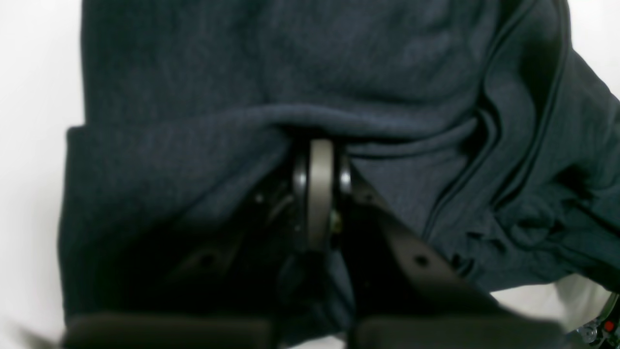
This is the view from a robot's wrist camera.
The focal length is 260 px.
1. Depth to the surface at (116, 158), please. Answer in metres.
0.080 m
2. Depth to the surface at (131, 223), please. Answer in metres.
0.088 m
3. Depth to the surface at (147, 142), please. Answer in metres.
0.082 m
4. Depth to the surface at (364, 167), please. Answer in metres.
0.117 m
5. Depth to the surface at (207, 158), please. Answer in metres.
0.089 m
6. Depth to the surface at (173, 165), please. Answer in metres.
0.086 m
